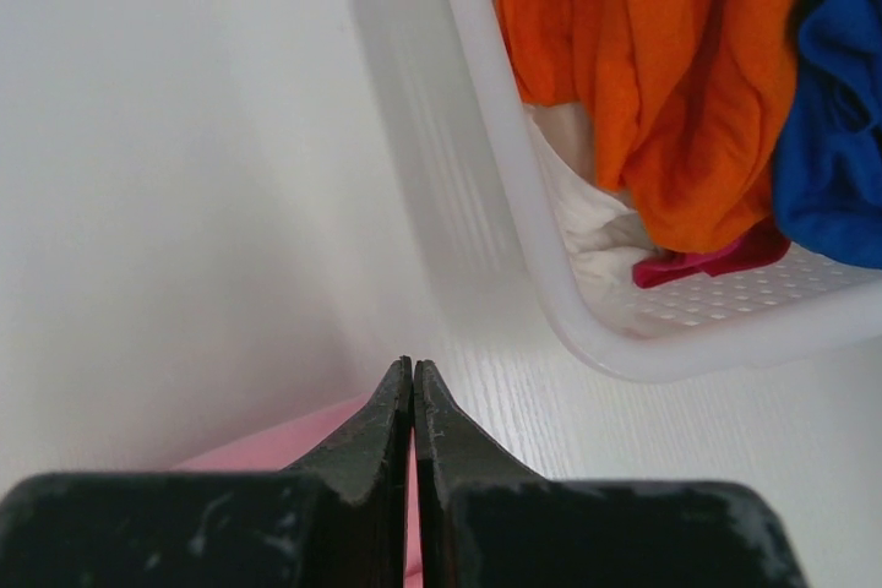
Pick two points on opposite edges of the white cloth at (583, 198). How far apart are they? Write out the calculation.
Real span ≈ 8.7 cm
Edges: (536, 107), (627, 282)
Apparent span = √((627 − 536)² + (282 − 107)²) = 197 px
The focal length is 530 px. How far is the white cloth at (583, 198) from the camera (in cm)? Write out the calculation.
Depth = focal length × real span / apparent span = 530 × 8.7 / 197 = 23.4 cm
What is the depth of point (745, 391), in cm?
28.0
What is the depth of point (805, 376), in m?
0.284
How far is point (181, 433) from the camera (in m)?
0.252
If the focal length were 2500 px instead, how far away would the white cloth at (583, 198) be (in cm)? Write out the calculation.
Depth = focal length × real span / apparent span = 2500 × 8.7 / 197 = 110.4 cm
